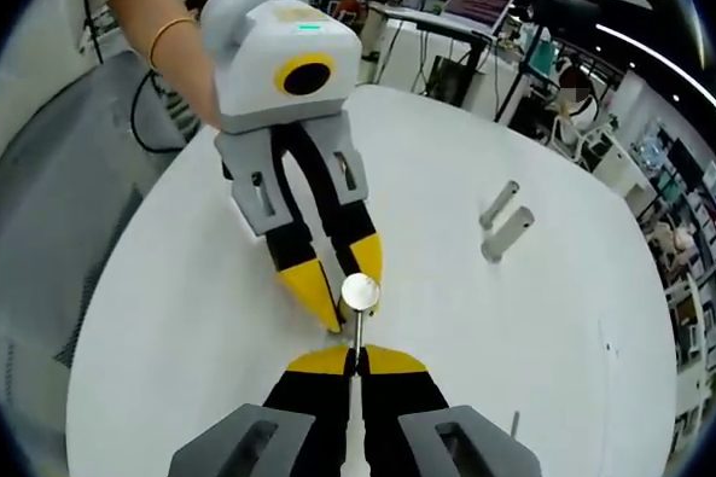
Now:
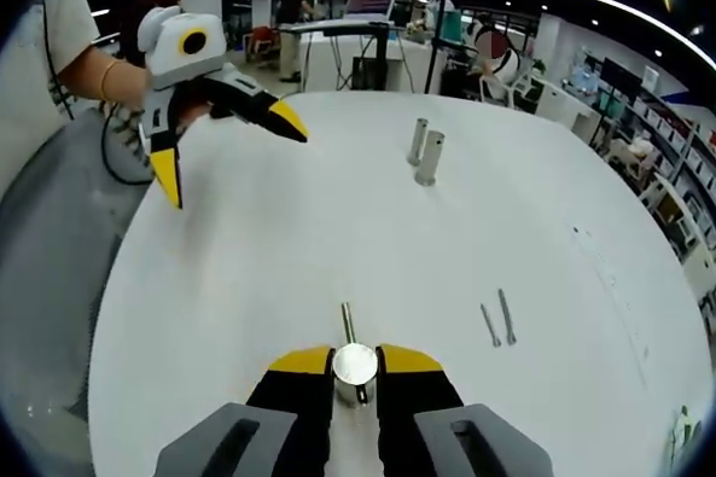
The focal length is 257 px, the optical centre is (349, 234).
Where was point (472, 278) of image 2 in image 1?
[497, 392]
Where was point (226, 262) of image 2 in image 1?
[238, 300]
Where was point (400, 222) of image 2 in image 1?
[450, 306]
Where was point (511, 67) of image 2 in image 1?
[588, 115]
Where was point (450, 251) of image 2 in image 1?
[489, 356]
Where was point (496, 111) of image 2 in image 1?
[572, 170]
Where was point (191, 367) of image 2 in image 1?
[178, 407]
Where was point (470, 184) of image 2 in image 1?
[533, 268]
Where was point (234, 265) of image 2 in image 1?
[247, 307]
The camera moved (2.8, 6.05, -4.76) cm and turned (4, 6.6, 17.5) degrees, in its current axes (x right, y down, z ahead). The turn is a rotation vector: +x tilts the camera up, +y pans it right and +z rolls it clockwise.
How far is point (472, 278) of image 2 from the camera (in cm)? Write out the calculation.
Same point in image 1: (497, 392)
Lens distortion: too large to triangulate
Depth by eye ≈ 20.7 cm
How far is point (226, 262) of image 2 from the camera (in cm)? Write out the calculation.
Same point in image 1: (238, 300)
Lens distortion: too large to triangulate
Depth by eye ≈ 20.5 cm
